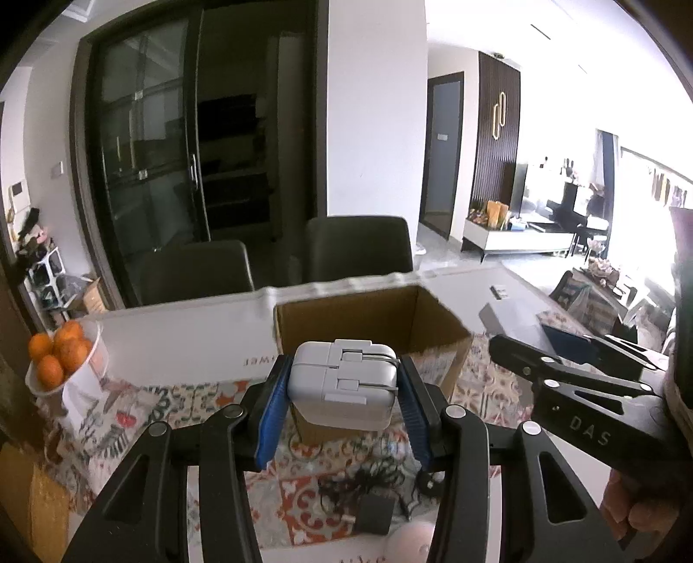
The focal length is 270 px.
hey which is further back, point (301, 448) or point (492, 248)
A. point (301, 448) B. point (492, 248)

B

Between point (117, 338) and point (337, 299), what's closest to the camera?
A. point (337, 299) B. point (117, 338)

A

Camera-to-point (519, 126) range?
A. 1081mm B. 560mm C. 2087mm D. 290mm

C

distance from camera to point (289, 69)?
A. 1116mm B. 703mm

A

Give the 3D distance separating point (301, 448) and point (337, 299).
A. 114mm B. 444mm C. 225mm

C

